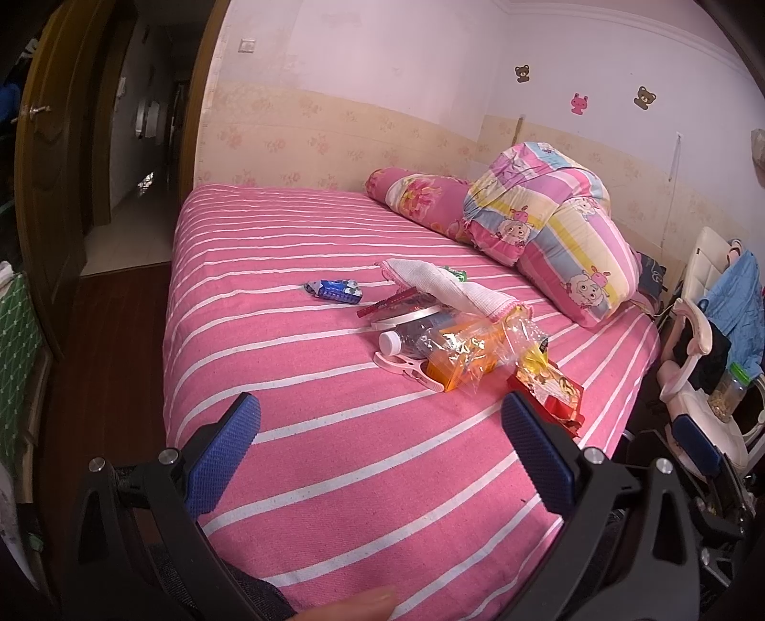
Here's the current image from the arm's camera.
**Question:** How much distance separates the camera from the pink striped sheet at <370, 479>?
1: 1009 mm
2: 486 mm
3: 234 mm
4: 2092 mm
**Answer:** 3: 234 mm

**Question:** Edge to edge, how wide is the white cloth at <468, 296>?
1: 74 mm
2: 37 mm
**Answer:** 2: 37 mm

